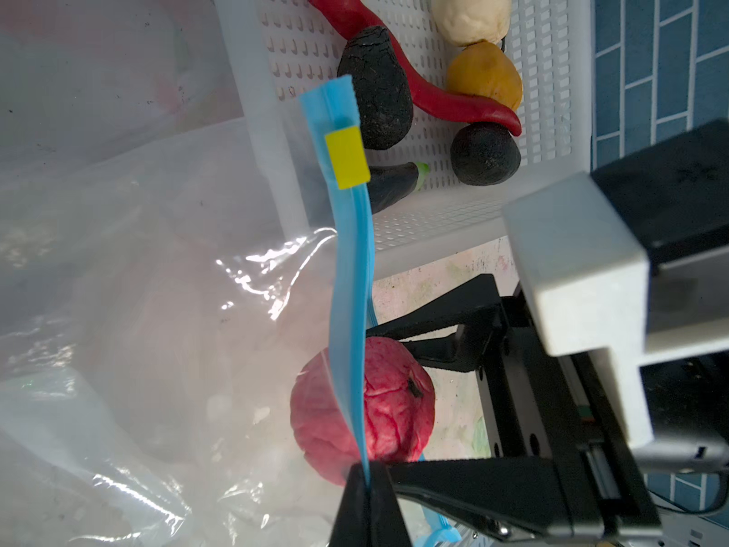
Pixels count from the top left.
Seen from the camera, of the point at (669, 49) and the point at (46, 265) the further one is the point at (669, 49).
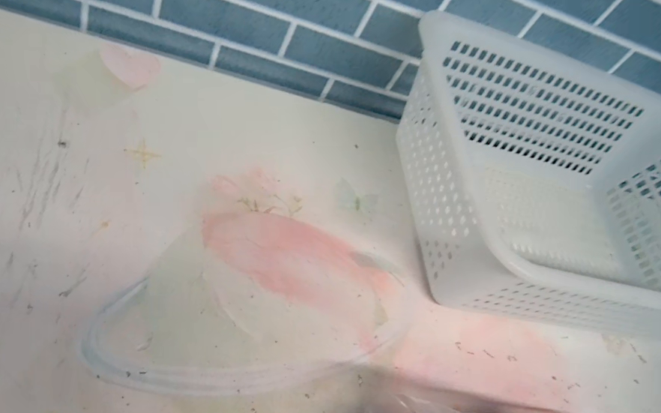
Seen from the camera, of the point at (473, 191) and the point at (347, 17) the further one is the point at (347, 17).
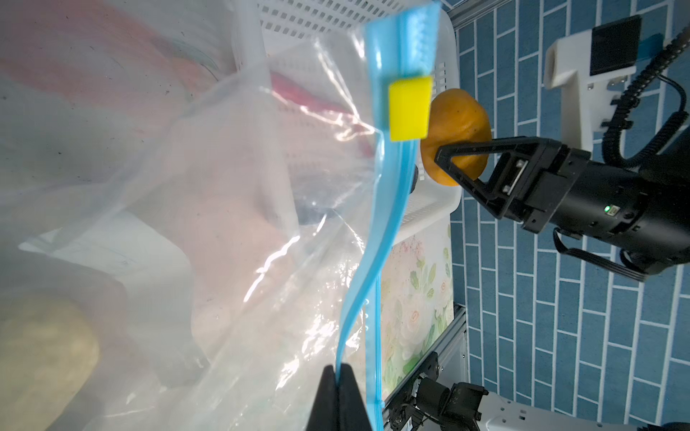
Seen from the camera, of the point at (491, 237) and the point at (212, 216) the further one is the point at (491, 237).
